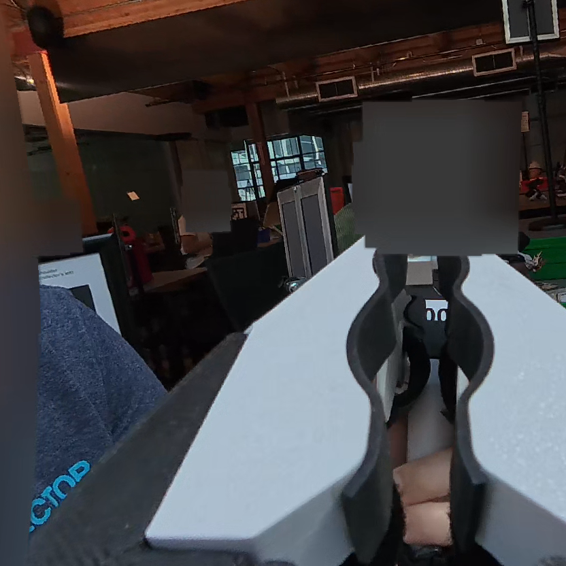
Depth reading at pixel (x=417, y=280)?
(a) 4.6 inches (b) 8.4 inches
b
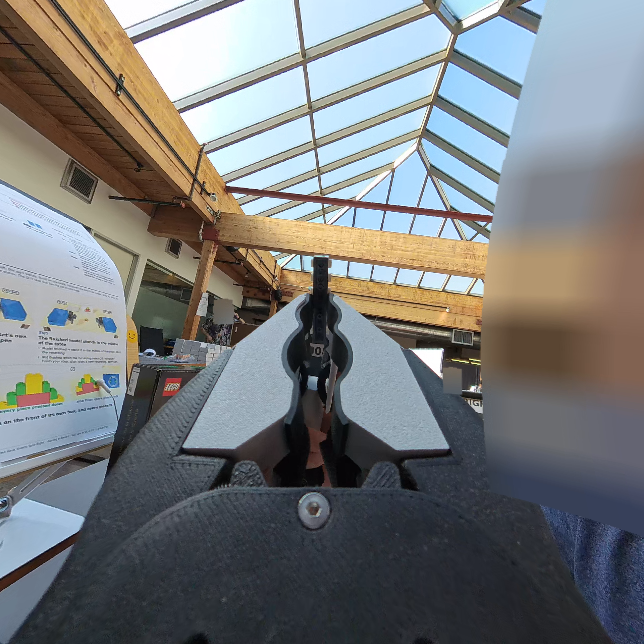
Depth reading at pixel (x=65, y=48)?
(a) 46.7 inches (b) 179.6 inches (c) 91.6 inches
c
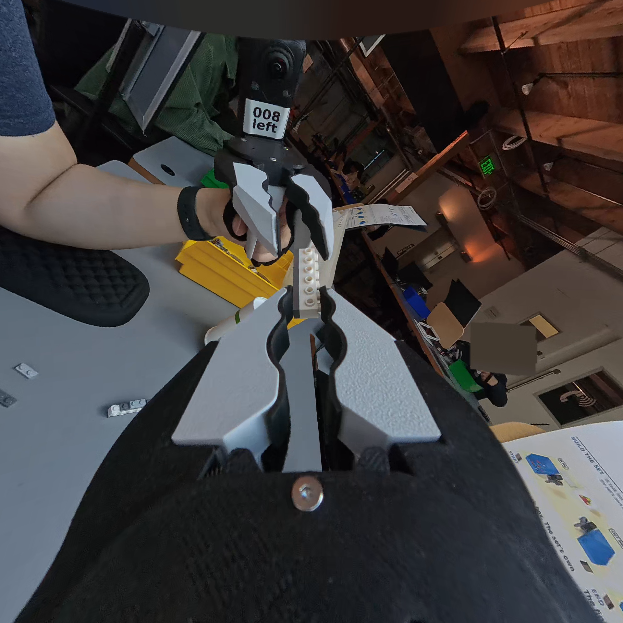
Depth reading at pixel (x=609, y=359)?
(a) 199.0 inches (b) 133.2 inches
b
